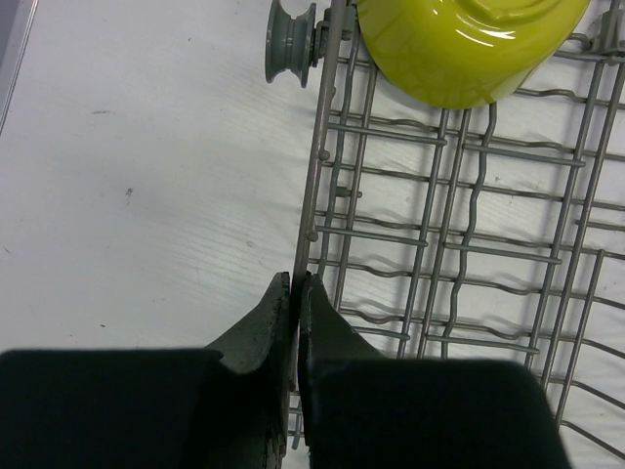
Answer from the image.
With respect to the fingers, the lime-yellow bowl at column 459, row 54 is located on the right.
Projected onto the approach axis, the distance from the fingertips to the dish rack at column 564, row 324 comes to 4 cm.
The lime-yellow bowl lies ahead of the gripper tips, along the gripper axis, by 9 cm.
